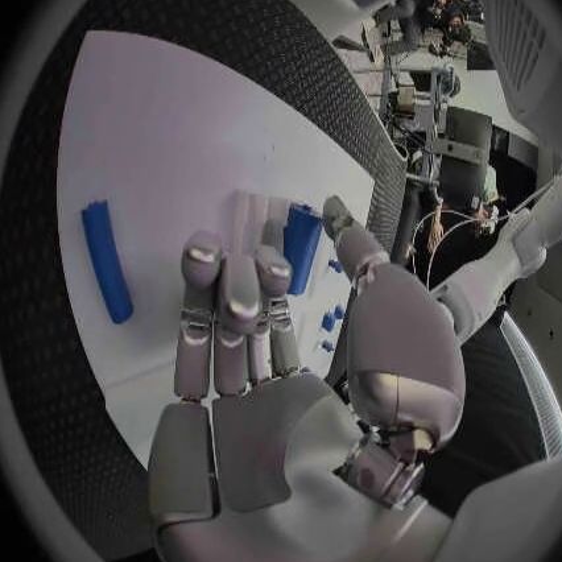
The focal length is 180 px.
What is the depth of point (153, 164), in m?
0.07
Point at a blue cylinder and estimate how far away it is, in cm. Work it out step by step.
Pixel: (302, 232)
Endpoints: (284, 246), (314, 254)
Span in pixels = sqrt((314 - 284)^2 + (254 - 246)^2) = 31 px
True span: about 2.6 cm
Distance = focal length * true span / span in pixels = 180 * 2.6 / 31 = 15.1 cm
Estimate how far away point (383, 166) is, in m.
0.34
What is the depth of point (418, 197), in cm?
109.7
